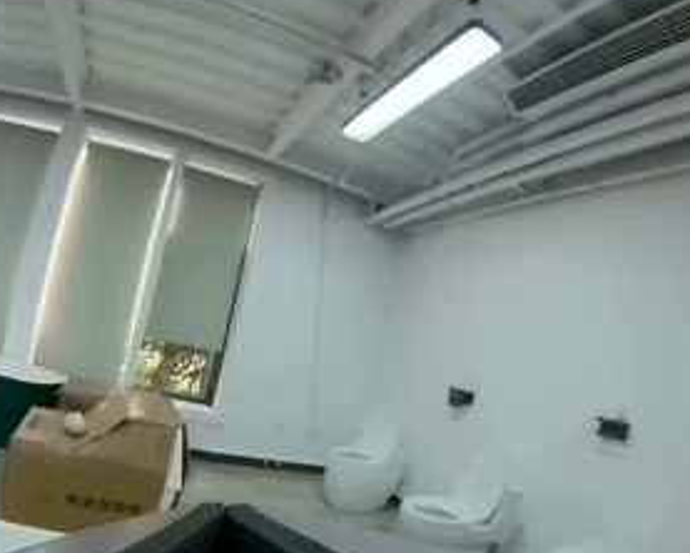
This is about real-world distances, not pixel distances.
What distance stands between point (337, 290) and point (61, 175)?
103.29 inches

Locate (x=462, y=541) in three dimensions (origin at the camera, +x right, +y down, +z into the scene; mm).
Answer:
(712, 1360, 1799)

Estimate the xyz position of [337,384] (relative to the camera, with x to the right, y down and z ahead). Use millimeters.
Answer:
(-41, 994, 3454)

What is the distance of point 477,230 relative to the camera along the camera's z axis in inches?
128.52

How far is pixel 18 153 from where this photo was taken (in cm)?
225.1

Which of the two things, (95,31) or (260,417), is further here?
(260,417)

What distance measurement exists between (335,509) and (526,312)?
1929 mm

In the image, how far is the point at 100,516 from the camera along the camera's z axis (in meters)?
1.192

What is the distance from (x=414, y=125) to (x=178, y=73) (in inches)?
68.48

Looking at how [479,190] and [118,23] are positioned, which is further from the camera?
[479,190]

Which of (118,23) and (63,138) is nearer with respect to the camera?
(118,23)

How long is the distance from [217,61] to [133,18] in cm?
61.3

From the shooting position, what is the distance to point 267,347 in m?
3.174

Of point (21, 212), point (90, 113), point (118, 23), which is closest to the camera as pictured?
point (118, 23)

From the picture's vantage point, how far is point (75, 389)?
1772 millimetres

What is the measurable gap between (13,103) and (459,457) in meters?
4.562

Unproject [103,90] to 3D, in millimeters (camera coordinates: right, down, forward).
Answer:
(-1763, -1544, 2412)

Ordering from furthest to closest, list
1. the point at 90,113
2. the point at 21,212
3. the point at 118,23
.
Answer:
the point at 90,113 → the point at 21,212 → the point at 118,23

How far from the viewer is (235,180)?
327.3 centimetres

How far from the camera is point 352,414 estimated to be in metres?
3.487

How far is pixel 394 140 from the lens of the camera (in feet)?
9.980

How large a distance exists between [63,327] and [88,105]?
181.9cm

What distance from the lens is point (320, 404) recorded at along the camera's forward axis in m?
3.352
